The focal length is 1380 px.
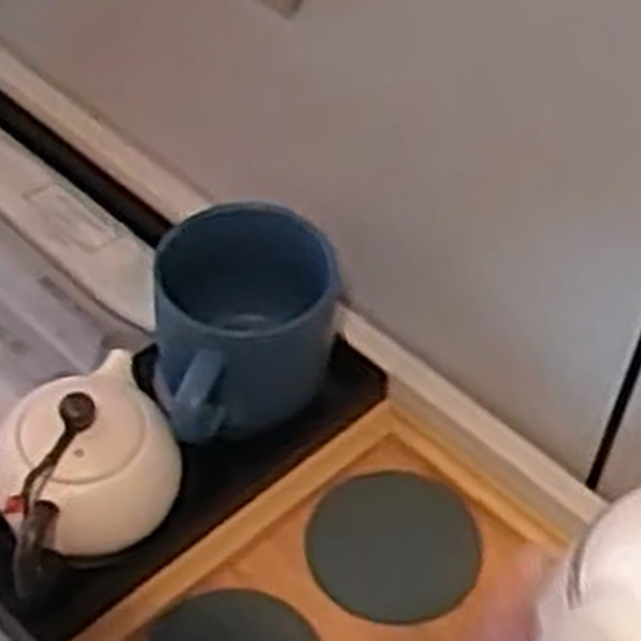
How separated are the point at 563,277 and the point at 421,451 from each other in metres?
0.116

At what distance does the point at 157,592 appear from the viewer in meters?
0.615

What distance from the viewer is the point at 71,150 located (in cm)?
82.4

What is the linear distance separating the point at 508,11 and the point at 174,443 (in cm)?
22.9

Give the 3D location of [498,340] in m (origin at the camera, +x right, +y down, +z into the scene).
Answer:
(0.084, 0.010, 0.670)

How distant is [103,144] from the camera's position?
81.9 centimetres

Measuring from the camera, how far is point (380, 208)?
67.5 centimetres

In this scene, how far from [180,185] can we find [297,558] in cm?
24.9

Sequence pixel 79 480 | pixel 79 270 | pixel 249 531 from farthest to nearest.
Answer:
pixel 79 270, pixel 249 531, pixel 79 480

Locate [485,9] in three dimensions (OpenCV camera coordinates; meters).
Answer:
(0.065, -0.122, 0.578)

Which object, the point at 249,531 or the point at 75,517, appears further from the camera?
the point at 249,531

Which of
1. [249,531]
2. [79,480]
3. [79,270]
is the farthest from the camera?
[79,270]

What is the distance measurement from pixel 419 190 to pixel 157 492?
187 mm

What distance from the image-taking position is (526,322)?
0.657 meters

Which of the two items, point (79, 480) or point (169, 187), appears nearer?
point (79, 480)

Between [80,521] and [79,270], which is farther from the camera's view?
[79,270]

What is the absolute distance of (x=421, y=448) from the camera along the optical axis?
69.0cm

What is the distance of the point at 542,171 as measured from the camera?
0.615 metres

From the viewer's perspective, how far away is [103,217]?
78.6cm

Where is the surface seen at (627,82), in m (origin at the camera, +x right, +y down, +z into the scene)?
(0.118, -0.091, 0.564)

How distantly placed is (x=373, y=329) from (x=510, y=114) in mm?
138

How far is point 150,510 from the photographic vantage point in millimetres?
601

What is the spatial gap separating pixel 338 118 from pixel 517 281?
112 mm
